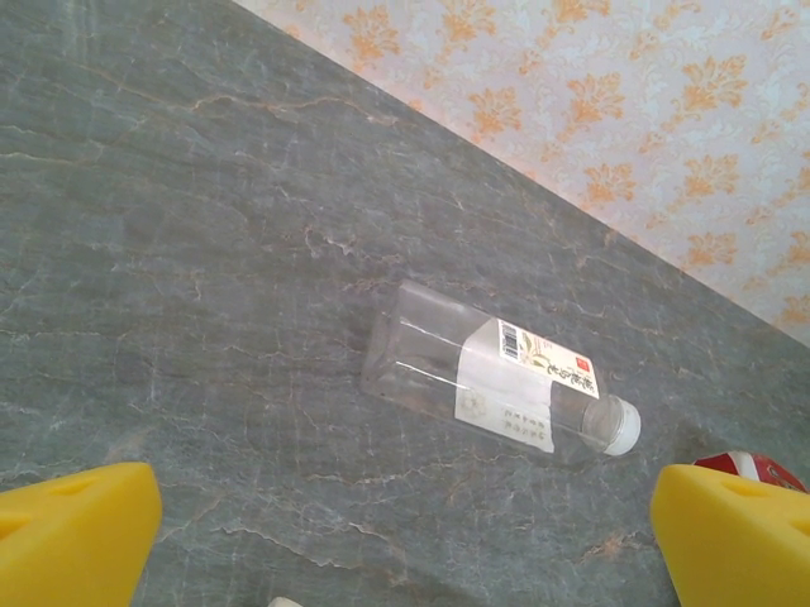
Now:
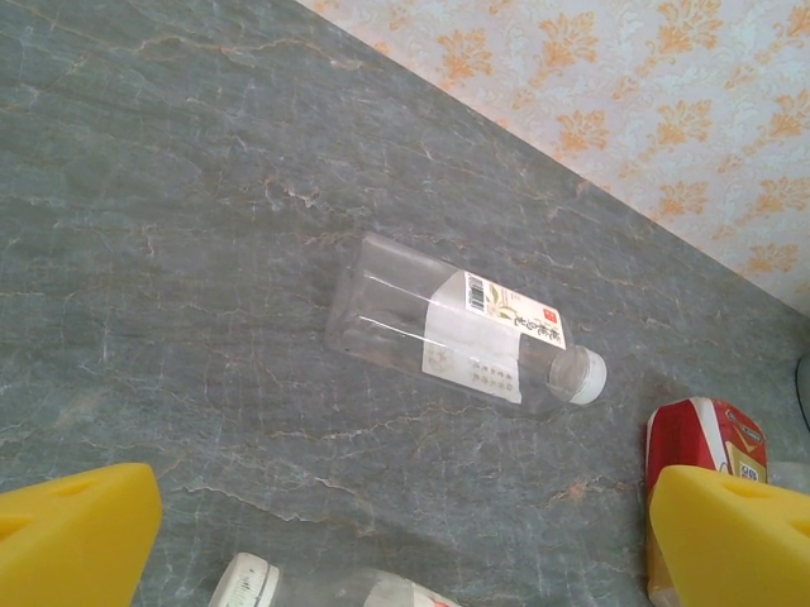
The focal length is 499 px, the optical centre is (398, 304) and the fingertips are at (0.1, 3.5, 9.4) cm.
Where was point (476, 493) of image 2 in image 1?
[509, 545]
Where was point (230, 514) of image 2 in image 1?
[266, 557]
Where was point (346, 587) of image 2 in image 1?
out of view
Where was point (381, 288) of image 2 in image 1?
[415, 334]
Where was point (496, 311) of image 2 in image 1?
[530, 359]
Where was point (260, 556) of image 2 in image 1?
[296, 601]
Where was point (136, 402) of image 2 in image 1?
[179, 441]
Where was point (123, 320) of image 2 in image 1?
[170, 360]
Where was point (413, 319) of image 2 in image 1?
[445, 365]
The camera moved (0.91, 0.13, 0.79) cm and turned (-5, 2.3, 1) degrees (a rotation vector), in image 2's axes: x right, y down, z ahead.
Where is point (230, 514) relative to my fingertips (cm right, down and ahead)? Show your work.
Match in image 1: (266, 557)
Lens distortion: small
With the camera's turn undone = (266, 557) rotated by (5, -2.3, -1) degrees = (254, 509)
Disparity in x = 254 − 230 = 24 px
Pixels from centre = 254 − 398 = -144 px
Depth = (focal length × move right − pixels from centre × move ahead) ÷ disparity = (499 × 0.91 − (-144) × 0.79) ÷ 24 = (454.09 − (-113.76)) ÷ 24 = 567.85 ÷ 24 = 23.7 cm
Right of the camera = (x − centre x) × depth ÷ focal length = (230 − 398) × 23.7 ÷ 499 = -8.0 cm
Down from the camera = (y − centre y) × depth ÷ focal length = (514 − 304) × 23.7 ÷ 499 = 10.0 cm
From the fingertips = (right, down, depth) − fingertips = (-8.0, 10.0, 23.7) − (0.1, 3.5, 9.4) = (-8.1, 6.5, 14.3) cm
If I closed now, would that point be between the fingertips? no
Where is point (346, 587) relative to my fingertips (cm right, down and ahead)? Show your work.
Match in image 1: out of view, so can't triangulate
Depth ≈ 24.1 cm
Right of the camera ≈ -2.6 cm
Down from the camera ≈ 13.8 cm
From the fingertips = (right, down, depth) − fingertips = (-2.6, 13.8, 24.1) − (0.1, 3.5, 9.4) = (-2.7, 10.3, 14.7) cm
If I closed now, would that point be between the fingertips? no
